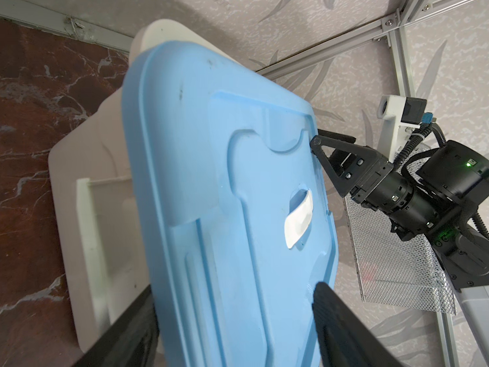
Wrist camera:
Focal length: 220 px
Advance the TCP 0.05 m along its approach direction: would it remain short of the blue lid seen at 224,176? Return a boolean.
false

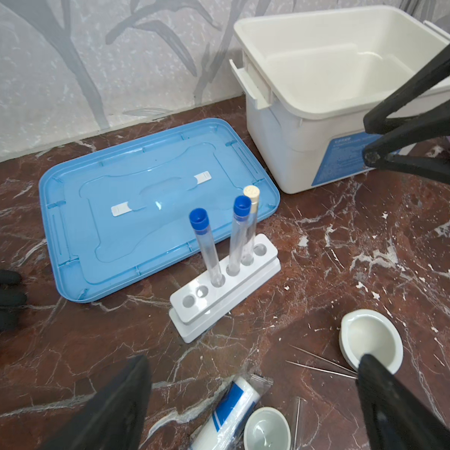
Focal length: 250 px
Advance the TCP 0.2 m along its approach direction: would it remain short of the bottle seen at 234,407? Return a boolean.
false

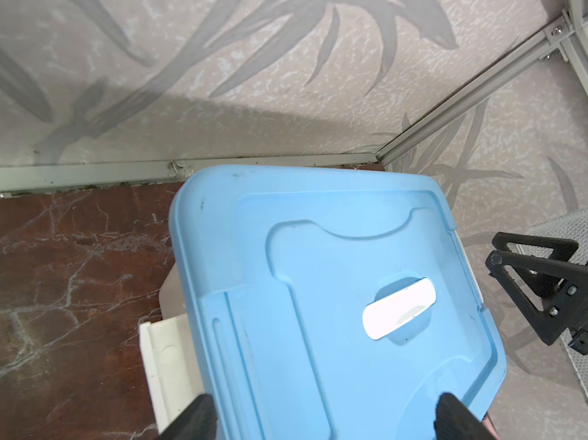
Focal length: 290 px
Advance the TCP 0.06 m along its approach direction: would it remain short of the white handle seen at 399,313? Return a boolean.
true

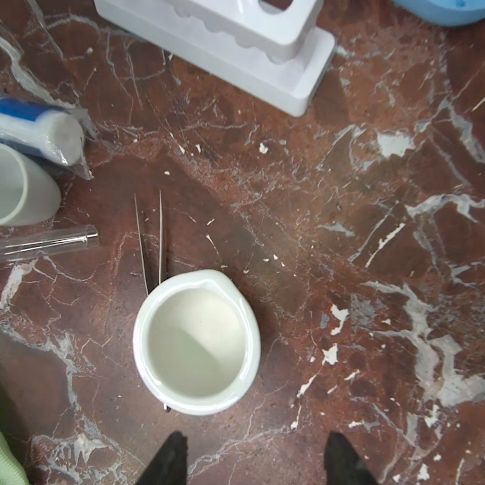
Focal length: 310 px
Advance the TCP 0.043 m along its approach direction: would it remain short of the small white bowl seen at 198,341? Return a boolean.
true

